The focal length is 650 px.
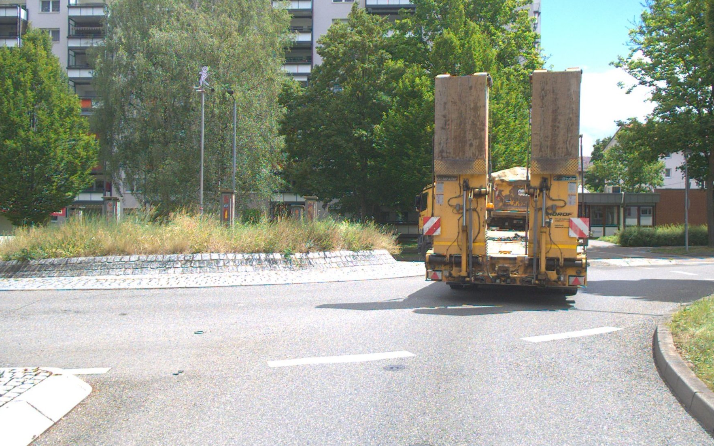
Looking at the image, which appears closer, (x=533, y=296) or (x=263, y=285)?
(x=533, y=296)

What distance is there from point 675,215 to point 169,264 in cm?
4324

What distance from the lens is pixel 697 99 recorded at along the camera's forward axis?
3366 centimetres

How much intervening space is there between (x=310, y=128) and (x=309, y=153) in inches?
124

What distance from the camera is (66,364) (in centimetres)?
645

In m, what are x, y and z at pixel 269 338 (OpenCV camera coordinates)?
(-0.99, 1.25, 7.41)

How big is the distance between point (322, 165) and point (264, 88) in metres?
6.75

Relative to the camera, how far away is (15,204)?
31486mm

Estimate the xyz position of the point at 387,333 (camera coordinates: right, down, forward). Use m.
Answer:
(0.37, 1.25, 7.75)

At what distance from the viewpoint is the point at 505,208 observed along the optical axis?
67.5ft

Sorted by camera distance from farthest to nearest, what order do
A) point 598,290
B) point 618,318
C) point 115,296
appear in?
point 598,290 > point 115,296 > point 618,318

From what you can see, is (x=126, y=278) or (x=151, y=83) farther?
(x=151, y=83)

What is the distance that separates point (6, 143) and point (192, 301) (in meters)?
28.2

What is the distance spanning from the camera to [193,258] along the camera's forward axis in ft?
46.5

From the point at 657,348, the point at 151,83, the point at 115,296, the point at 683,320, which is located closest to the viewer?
the point at 657,348

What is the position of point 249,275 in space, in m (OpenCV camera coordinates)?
(-2.21, 1.03, 13.51)

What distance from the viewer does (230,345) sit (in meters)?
7.15

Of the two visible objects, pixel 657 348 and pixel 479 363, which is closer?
pixel 479 363

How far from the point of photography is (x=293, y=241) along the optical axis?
51.0ft

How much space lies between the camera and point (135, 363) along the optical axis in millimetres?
6356

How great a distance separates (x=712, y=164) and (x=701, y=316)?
30.6 metres

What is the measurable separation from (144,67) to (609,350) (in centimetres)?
3720

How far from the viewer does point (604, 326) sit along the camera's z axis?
8077 millimetres
